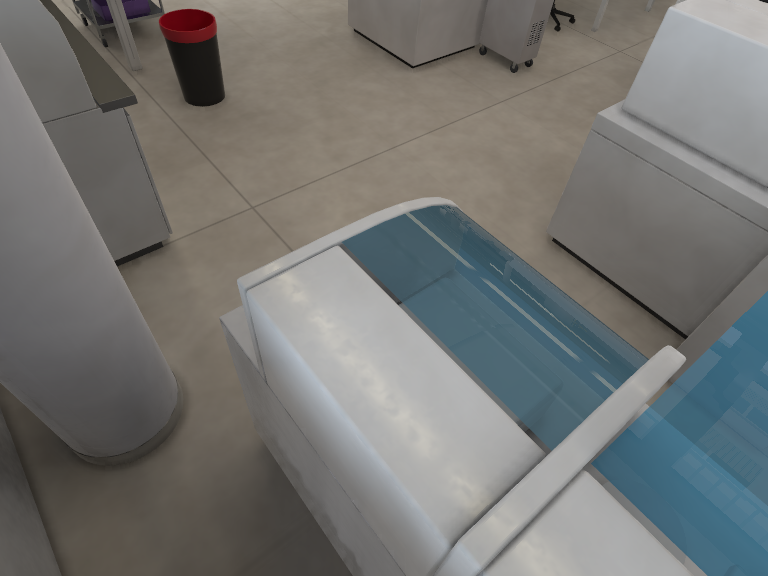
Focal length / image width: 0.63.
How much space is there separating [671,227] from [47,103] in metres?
2.889

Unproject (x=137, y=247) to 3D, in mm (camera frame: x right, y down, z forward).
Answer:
(-1378, -226, 2760)

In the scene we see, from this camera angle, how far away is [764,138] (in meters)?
2.088

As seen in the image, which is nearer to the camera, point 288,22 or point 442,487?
point 442,487

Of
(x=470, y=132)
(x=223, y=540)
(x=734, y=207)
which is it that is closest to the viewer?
(x=223, y=540)

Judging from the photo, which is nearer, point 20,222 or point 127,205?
point 20,222

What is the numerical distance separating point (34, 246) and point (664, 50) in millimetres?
2561

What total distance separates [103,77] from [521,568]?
259.4 cm

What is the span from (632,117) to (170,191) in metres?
2.764

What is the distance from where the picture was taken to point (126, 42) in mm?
3984

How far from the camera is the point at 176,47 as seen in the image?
3526mm

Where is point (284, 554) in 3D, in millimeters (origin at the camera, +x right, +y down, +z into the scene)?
(-390, 1044, 1934)

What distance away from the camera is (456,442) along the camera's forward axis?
885 millimetres

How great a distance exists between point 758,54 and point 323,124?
2.738 m

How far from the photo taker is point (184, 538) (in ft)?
6.386

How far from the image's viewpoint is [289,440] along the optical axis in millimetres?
1539

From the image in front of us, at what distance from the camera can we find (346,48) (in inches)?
184.37

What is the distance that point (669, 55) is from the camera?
2.228 meters

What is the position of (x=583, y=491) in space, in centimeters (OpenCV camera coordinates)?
(31.9, 32.6, 79.0)

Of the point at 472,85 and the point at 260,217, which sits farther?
the point at 472,85

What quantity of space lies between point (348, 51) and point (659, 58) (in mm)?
3099

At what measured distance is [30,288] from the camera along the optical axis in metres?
1.308

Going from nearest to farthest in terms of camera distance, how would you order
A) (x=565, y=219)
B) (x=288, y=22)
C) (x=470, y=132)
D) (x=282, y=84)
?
(x=565, y=219)
(x=470, y=132)
(x=282, y=84)
(x=288, y=22)
